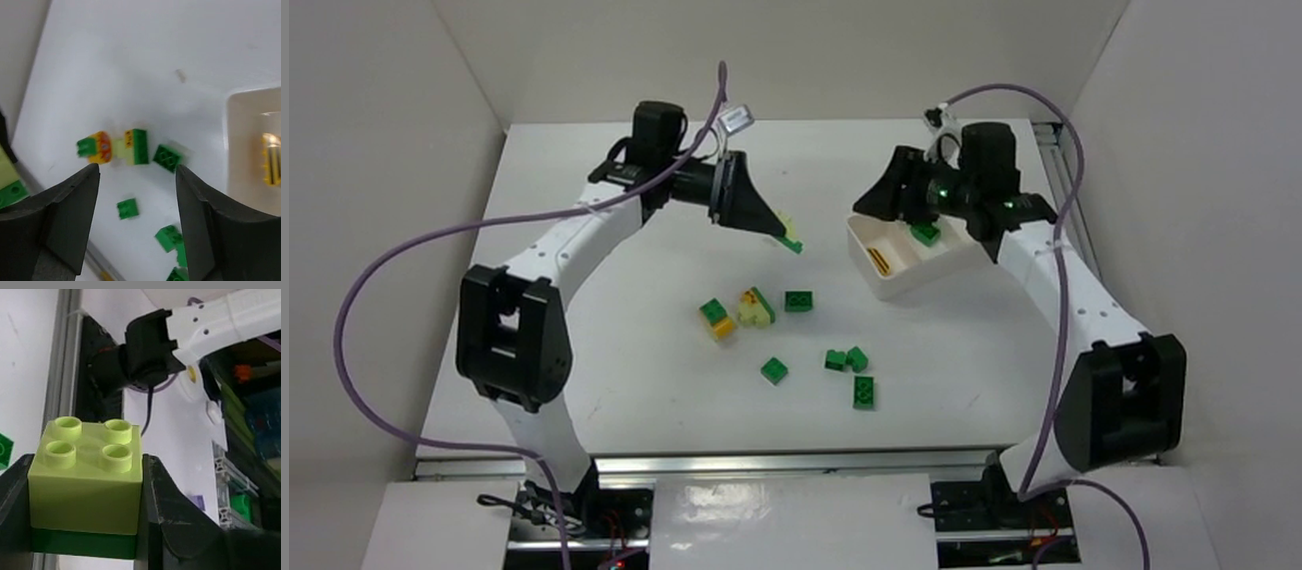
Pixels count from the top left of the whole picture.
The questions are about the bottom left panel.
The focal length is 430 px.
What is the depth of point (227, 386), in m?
4.06
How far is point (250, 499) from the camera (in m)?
1.07
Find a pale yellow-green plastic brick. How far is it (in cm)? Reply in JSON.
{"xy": [85, 476], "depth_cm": 11.8}
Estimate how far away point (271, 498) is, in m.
1.12
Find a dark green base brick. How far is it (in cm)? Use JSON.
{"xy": [85, 544], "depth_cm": 12.7}
